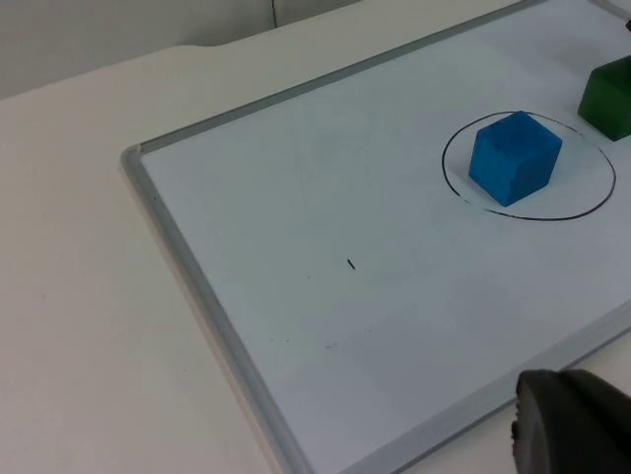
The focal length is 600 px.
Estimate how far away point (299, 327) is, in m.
0.451
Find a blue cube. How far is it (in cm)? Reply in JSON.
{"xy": [515, 158], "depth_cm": 48.2}
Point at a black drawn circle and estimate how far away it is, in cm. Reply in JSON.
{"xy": [532, 214], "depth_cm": 51.1}
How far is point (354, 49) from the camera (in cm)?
70.2
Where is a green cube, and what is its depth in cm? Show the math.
Position in the image: (611, 93)
Opposite edges: (604, 65), (604, 134)
Span in pixels = 134 - 65 = 69 px
Real span ≈ 6.3 cm
Distance = focal length × real span / span in pixels = 600 × 6.3 / 69 = 54.8 cm
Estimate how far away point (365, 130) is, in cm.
59.8
